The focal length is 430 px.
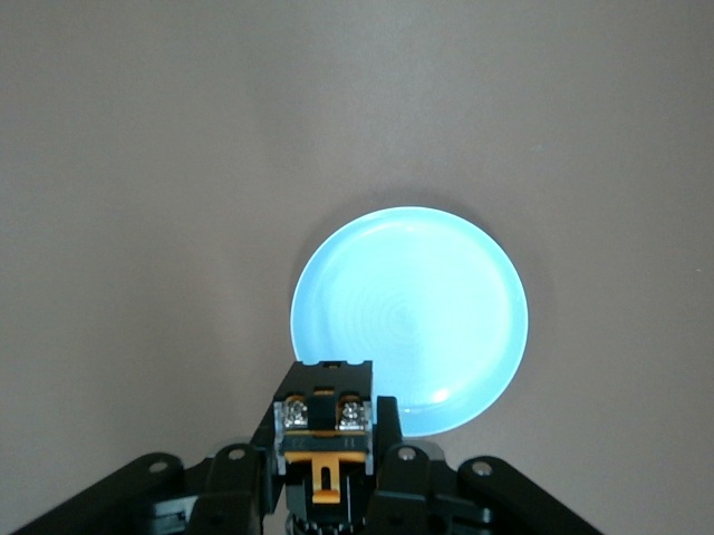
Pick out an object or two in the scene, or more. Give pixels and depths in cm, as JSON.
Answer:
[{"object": "blue plate", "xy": [409, 319], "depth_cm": 35.1}, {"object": "switch", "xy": [322, 421], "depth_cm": 11.9}]

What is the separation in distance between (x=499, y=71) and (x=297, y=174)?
6.85 inches

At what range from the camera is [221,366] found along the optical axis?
1.197 feet

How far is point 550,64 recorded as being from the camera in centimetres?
32.6

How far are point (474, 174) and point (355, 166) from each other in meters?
0.09

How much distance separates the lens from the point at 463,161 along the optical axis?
0.34 metres

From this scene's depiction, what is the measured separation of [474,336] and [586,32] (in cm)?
24.7

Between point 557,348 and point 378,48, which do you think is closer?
point 378,48

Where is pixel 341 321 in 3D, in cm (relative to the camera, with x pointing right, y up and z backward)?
(-1.5, -4.0, -35.4)

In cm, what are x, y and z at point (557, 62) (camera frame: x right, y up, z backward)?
(15.0, 15.9, -32.6)

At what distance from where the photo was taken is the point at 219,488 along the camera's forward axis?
9.7 centimetres

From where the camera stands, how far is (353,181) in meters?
0.34

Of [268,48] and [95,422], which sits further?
[95,422]

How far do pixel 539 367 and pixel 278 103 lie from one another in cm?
30.1

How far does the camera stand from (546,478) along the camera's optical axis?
0.37 metres

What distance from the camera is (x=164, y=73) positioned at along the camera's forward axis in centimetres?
33.4

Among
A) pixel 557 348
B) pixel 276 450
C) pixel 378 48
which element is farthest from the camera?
pixel 557 348

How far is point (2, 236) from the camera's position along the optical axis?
0.35 m
